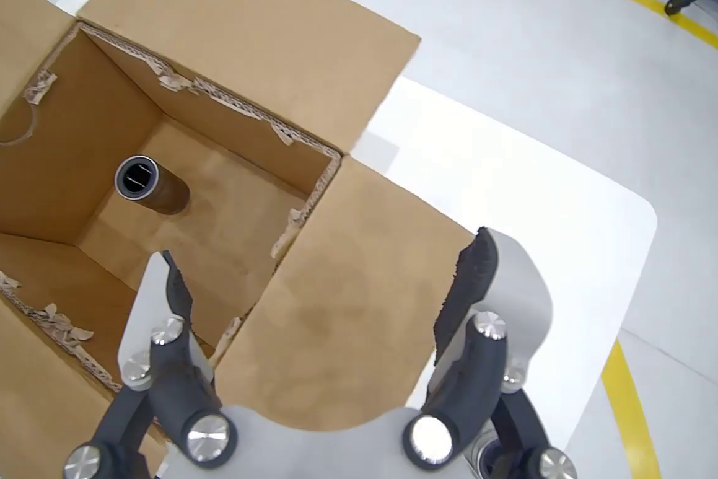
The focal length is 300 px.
> What's the minimum gripper opening that fits around the metal cylinder @ (x=143, y=182), in mm? A rough figure will do.
Approx. 48mm.
> Tell me which of the metal cylinder @ (x=143, y=182) and the box @ (x=215, y=64) is more distant from the lens.
The metal cylinder.
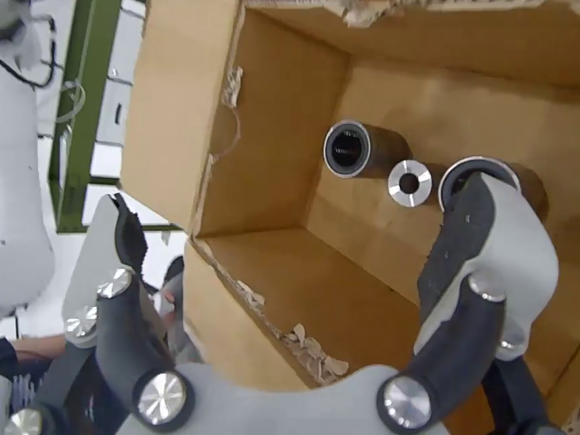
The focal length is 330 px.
> What's the minimum gripper opening that fits around the cylinder @ (x=355, y=139), in mm? A rough figure will do.
Approx. 45mm.
